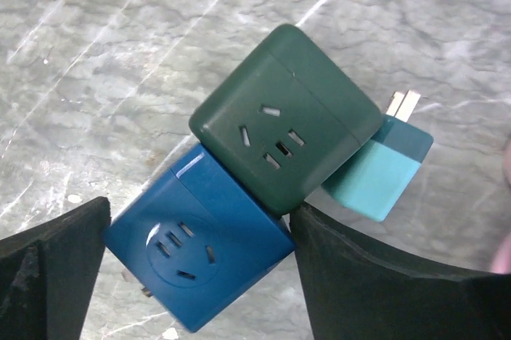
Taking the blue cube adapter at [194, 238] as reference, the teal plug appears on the right side in the photo.
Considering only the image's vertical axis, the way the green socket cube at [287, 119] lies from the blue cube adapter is up.
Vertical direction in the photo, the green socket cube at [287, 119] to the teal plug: down.
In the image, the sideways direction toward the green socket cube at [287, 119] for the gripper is right.
